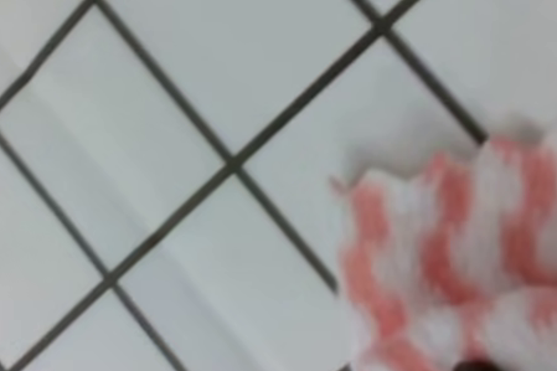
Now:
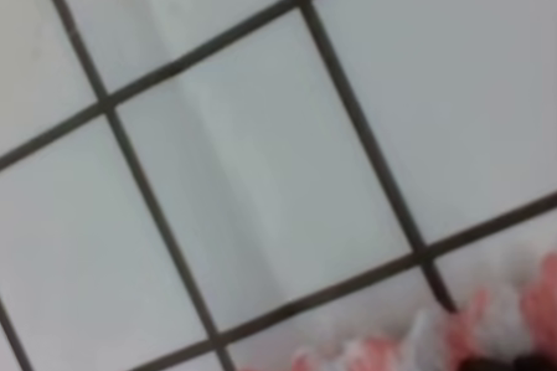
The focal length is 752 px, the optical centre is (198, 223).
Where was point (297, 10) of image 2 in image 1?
[94, 6]
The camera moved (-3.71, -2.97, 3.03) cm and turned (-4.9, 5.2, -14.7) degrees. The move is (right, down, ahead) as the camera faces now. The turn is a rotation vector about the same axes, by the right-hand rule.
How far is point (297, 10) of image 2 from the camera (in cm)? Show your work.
In image 1: (94, 6)
Lens distortion: small
Corrected for the turn = (94, 6) rotated by (4.9, -5.2, 14.7) degrees = (90, -98)
Parallax in x = 90 - 297 = -207 px
Pixels from centre = 90 - 198 = -108 px
Depth = (focal length · move right - pixels from centre · move ahead) / parallax = (752 · (-3.71) - (-108) · 3.03) / (-207) = (-2789.92 - (-327.24)) / (-207) = -2462.68 / (-207) = 11.9 cm
